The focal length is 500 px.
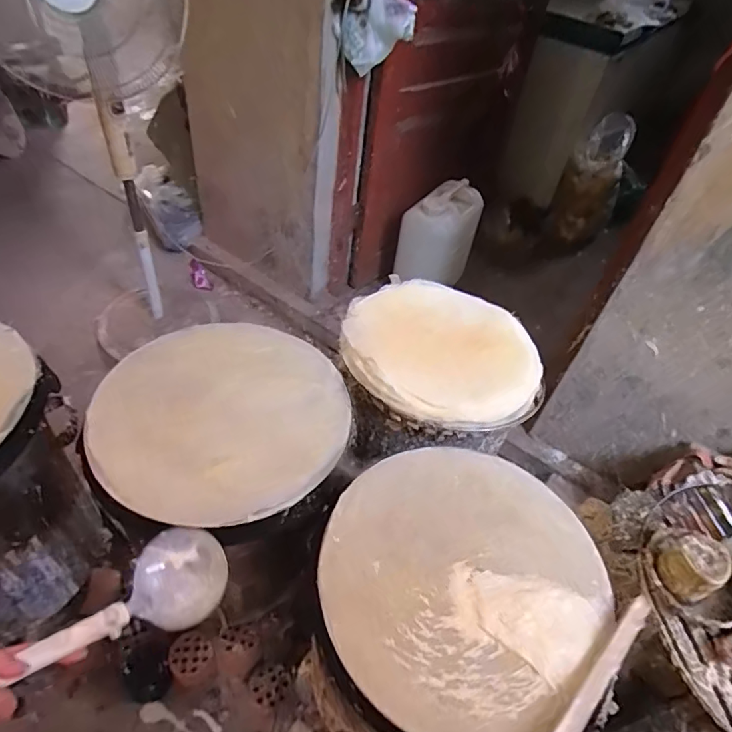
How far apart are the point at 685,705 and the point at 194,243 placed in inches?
93.37

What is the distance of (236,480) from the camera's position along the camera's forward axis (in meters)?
0.71

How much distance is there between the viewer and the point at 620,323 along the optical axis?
133.2 cm

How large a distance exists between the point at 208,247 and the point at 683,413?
1.96 m

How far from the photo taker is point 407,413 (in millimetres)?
881

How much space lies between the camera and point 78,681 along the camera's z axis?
3.897ft

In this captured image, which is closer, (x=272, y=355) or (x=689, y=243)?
(x=272, y=355)

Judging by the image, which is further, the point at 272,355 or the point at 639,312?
the point at 639,312

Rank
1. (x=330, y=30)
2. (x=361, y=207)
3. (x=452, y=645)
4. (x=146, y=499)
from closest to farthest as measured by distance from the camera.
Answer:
(x=452, y=645), (x=146, y=499), (x=330, y=30), (x=361, y=207)

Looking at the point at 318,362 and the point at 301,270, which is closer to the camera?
the point at 318,362

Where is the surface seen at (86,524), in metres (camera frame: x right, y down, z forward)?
(-0.569, 0.322, 1.029)

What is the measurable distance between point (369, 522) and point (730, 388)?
1.09 m

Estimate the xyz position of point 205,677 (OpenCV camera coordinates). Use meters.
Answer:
(-0.390, 0.755, 1.225)

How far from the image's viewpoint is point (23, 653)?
43.5 cm

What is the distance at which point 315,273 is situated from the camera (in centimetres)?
203.1

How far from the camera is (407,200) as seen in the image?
7.311 ft

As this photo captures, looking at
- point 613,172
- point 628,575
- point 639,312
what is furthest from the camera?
point 613,172

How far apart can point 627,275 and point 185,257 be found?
1917mm

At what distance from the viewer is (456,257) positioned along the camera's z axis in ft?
6.91

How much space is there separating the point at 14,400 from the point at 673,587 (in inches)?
38.71

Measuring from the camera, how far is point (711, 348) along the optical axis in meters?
1.25

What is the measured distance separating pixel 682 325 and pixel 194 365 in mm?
1147

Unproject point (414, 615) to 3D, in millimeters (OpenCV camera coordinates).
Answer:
(59, 301, 608)
